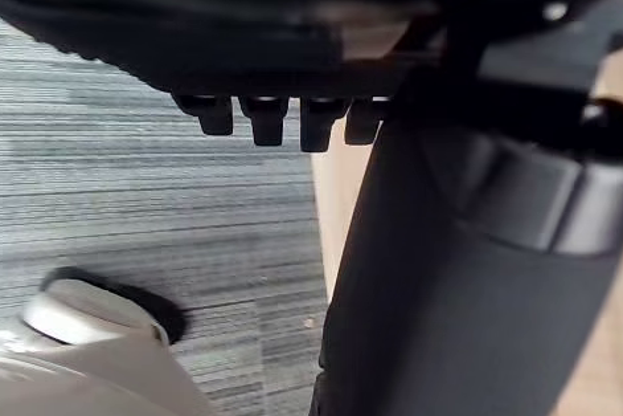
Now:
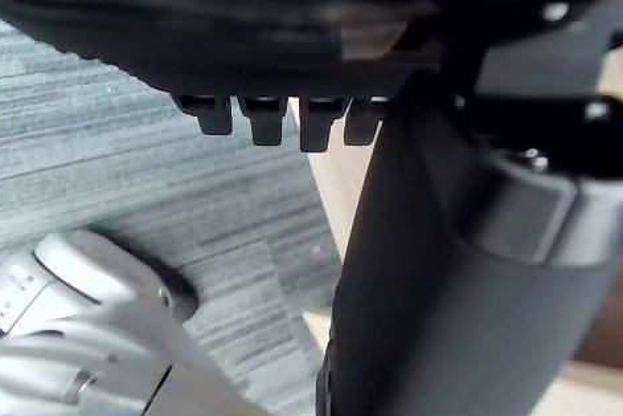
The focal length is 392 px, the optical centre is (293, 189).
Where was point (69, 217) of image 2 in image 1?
[69, 243]
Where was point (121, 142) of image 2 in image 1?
[138, 179]
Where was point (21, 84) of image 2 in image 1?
[62, 111]
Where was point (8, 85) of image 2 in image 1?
[50, 110]
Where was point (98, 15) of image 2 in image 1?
on the gripper
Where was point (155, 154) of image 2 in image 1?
[168, 196]
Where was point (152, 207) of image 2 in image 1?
[152, 248]
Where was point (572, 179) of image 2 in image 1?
on the gripper
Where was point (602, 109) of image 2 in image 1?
on the gripper
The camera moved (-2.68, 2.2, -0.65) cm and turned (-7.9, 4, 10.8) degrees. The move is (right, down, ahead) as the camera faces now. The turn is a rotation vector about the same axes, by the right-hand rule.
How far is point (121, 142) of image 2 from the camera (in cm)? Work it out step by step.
In image 1: (138, 179)
Lens distortion: small
With the camera's turn undone = (138, 179) rotated by (7.9, -4, -10.8) degrees = (100, 157)
Parallax in x = 100 - 121 = -21 px
Pixels from centre = 100 - 293 = -193 px
Depth = (focal length * move right - pixels from centre * move ahead) / parallax = (392 * (-2.68) - (-193) * (-0.65)) / (-21) = (-1050.56 - 125.45) / (-21) = -1176.01 / (-21) = 56.0 cm
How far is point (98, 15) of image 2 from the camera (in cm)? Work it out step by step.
In image 1: it moves with the camera, so can't triangulate
Depth by eye ~ 4.9 cm
